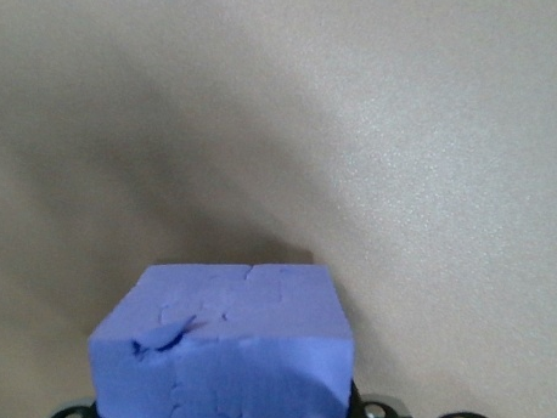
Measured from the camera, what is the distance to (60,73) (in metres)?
0.169

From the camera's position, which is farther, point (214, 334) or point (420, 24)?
point (420, 24)

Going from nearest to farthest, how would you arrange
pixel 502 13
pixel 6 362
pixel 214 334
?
1. pixel 214 334
2. pixel 502 13
3. pixel 6 362

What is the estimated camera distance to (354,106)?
0.167m

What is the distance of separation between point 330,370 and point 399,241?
0.254 ft

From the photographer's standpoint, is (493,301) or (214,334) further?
(493,301)

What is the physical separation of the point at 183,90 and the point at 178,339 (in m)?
0.095

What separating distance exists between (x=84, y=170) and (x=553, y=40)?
17.4 cm

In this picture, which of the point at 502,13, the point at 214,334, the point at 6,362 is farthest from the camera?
the point at 6,362

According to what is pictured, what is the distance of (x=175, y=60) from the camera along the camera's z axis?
167 mm

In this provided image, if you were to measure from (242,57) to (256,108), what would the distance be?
0.019 meters

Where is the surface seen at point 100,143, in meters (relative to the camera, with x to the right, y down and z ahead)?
(-0.066, -0.024, 0.172)

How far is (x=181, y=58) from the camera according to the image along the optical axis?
0.547 feet

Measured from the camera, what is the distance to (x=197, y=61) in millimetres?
167

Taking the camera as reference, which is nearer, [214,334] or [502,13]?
[214,334]

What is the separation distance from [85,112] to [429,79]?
0.410 feet

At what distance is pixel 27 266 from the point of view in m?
0.180

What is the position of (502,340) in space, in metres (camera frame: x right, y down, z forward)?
(0.084, 0.049, 0.178)

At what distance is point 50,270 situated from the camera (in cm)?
18.0

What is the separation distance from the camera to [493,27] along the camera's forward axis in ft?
0.532

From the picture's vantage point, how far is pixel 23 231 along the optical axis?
0.178 m

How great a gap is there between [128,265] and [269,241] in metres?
0.055

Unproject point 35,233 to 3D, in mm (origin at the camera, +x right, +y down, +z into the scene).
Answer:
(-93, 10, 178)
